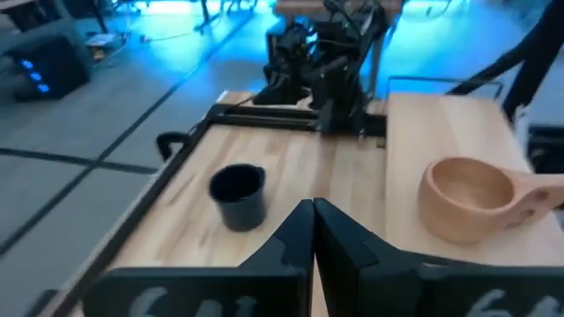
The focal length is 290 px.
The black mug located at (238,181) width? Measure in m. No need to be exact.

0.09 meters

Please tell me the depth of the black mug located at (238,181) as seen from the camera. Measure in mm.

553 millimeters

